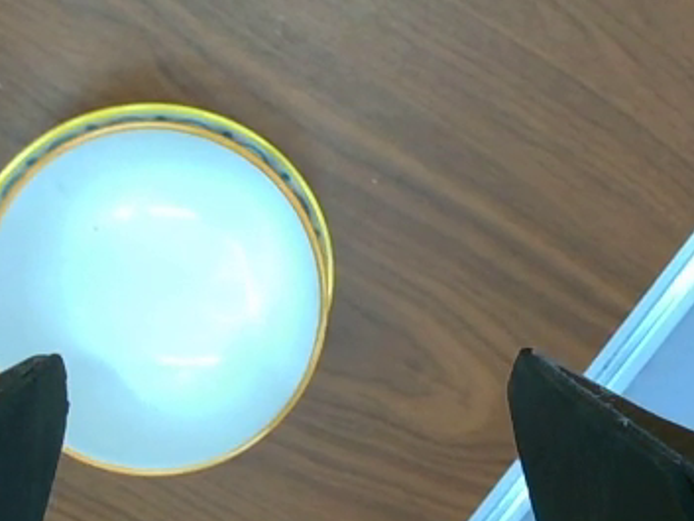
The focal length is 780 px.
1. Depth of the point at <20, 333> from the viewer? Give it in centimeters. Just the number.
25.0
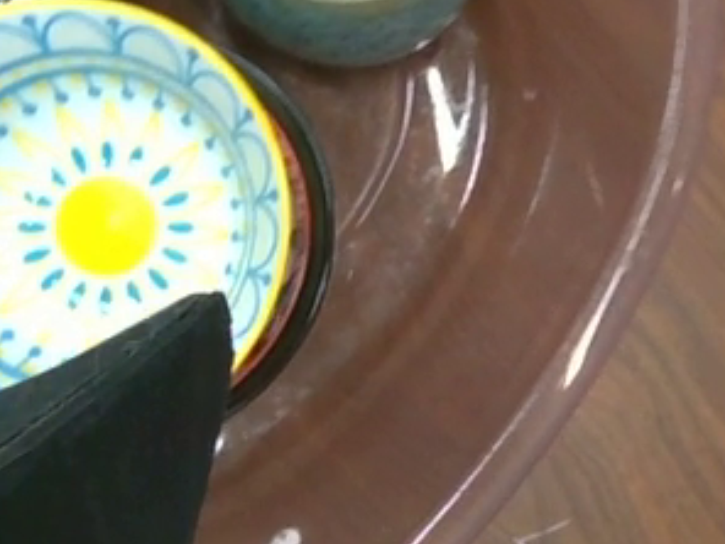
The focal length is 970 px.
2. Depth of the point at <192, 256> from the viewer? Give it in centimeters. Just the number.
28.9
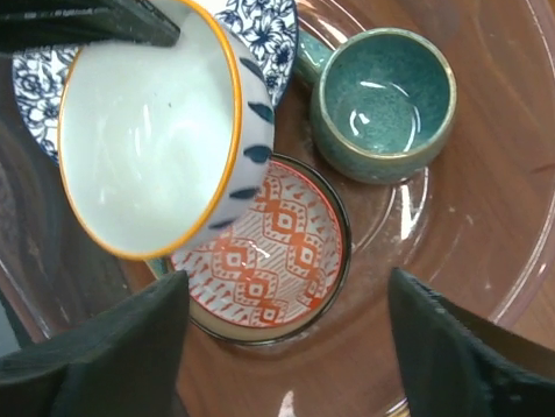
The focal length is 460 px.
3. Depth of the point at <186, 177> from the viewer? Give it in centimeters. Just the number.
23.9
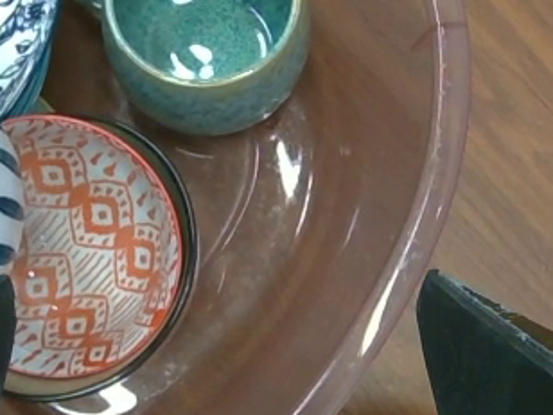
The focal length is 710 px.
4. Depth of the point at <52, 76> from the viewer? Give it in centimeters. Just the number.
40.6
